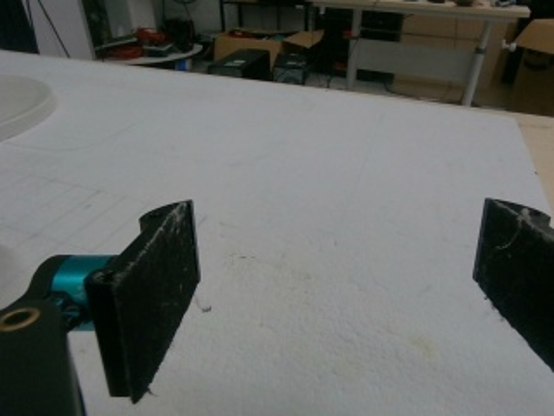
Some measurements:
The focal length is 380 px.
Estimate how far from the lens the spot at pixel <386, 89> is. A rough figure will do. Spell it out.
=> Two hundred sixty-seven centimetres
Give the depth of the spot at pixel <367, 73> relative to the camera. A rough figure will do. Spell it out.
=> Two hundred seventy-four centimetres
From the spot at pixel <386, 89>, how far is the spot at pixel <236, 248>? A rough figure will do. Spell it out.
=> Two hundred seventy-four centimetres
